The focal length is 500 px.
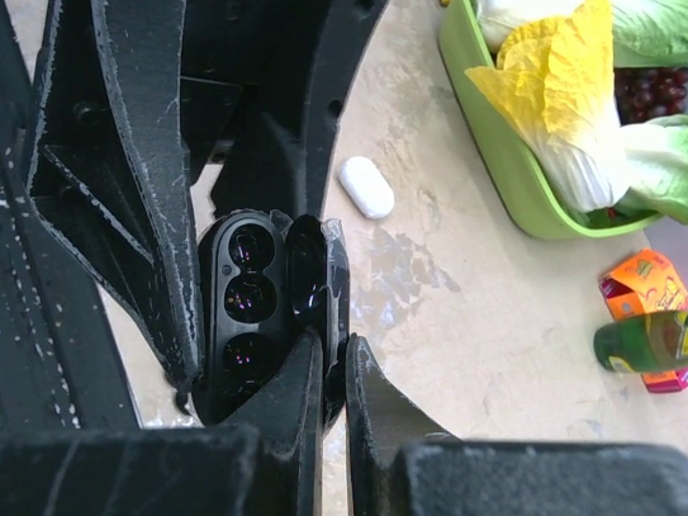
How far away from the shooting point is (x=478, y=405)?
0.50m

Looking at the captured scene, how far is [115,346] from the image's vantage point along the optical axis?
1.231ft

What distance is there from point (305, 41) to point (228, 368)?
0.10 m

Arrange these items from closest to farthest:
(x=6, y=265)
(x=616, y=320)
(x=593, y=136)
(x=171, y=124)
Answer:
(x=171, y=124) < (x=6, y=265) < (x=593, y=136) < (x=616, y=320)

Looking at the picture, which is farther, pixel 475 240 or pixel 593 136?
pixel 475 240

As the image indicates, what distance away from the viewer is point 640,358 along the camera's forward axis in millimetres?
551

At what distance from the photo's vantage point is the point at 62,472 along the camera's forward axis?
0.03 meters

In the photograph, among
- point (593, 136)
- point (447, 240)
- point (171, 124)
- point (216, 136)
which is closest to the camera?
point (171, 124)

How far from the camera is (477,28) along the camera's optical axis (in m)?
0.55

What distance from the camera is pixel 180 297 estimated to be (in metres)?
0.13

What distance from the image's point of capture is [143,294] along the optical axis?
0.14m

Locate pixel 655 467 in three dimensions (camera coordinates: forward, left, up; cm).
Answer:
(3.2, -2.1, -1.4)

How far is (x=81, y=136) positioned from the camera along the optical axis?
144 mm

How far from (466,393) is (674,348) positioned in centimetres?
22.8

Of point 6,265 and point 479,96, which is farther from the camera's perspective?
point 479,96

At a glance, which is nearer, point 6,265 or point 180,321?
point 180,321

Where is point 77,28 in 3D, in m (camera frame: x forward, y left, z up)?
(0.120, 0.064, 0.055)

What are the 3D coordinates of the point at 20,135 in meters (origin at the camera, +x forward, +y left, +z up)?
(0.392, 0.255, 0.097)

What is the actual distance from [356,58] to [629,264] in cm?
61.4

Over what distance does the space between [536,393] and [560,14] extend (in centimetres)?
40.3

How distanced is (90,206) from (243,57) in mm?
67

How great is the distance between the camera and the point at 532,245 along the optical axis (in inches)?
23.82

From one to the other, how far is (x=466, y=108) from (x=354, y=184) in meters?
0.20
